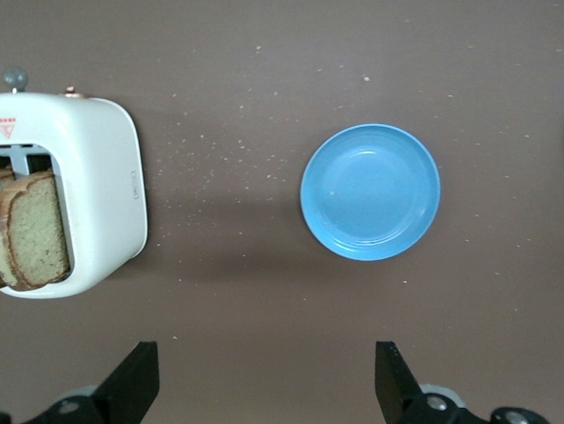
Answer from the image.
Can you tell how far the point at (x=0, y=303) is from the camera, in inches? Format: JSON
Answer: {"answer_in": 23.5}
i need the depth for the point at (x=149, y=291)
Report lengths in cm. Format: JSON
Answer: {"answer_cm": 58.6}
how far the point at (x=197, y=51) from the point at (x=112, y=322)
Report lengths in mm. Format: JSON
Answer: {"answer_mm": 438}
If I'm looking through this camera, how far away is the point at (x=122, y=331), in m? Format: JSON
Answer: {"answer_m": 0.603}
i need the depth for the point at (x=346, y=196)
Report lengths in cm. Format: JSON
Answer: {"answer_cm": 53.9}
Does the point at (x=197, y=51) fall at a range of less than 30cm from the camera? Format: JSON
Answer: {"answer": false}
